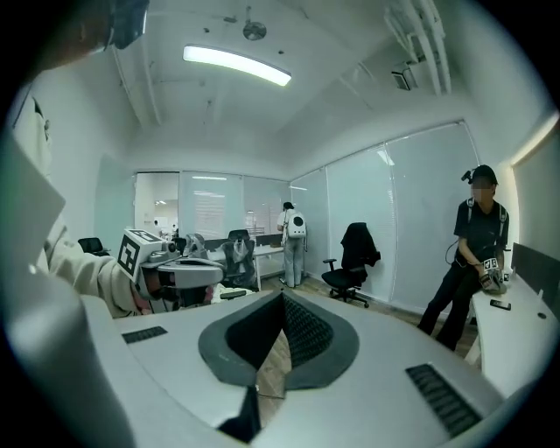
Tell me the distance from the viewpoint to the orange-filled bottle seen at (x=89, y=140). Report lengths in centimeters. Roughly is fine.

Not in the image

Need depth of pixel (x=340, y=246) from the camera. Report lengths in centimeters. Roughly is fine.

216 cm

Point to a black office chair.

(x=353, y=254)

